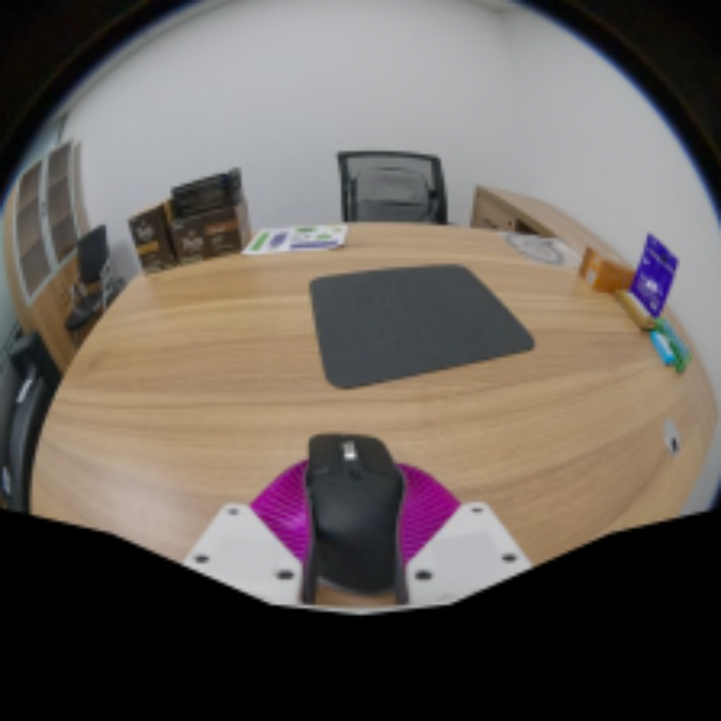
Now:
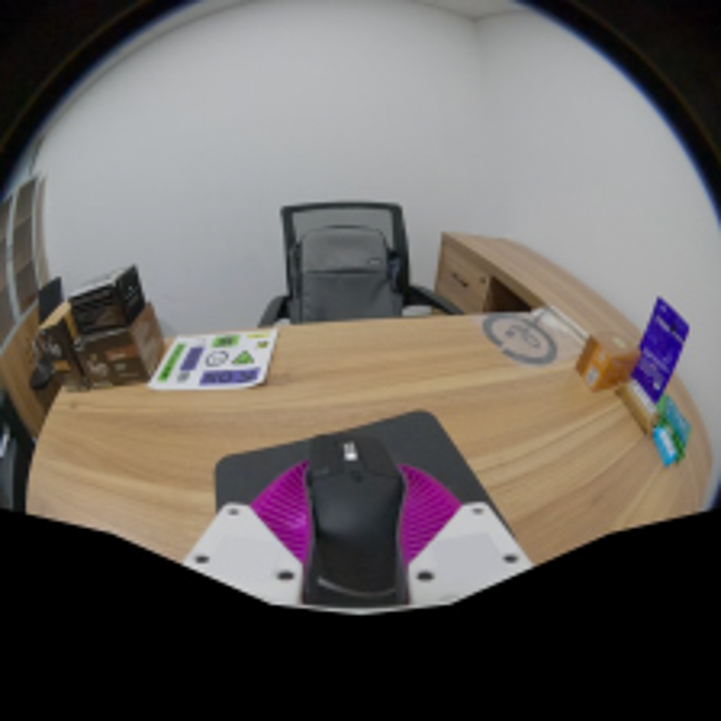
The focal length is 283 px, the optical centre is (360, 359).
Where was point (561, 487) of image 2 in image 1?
[565, 324]
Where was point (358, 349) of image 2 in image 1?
[411, 236]
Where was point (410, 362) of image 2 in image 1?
[449, 244]
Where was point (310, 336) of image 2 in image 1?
[373, 228]
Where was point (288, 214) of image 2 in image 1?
[343, 158]
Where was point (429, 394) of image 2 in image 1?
[463, 260]
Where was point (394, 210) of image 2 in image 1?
[434, 161]
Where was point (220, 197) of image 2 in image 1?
[272, 148]
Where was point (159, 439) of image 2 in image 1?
[257, 276]
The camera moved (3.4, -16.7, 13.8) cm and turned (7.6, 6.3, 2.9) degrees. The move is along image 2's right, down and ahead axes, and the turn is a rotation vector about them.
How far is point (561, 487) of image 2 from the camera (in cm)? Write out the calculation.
In image 1: (565, 324)
Lens distortion: too large to triangulate
Depth ≈ 23.5 cm
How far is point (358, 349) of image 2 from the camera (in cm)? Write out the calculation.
In image 1: (411, 236)
Lens distortion: too large to triangulate
Depth ≈ 43.3 cm
